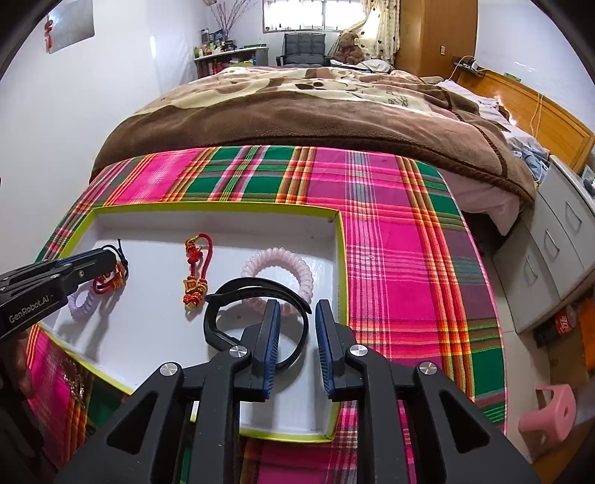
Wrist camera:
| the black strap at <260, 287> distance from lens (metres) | 0.14 |
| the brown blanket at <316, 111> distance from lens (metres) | 0.58 |
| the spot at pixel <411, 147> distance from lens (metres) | 0.51 |
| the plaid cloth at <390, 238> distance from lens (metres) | 0.19 |
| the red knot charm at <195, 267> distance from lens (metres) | 0.17 |
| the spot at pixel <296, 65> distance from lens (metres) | 1.75 |
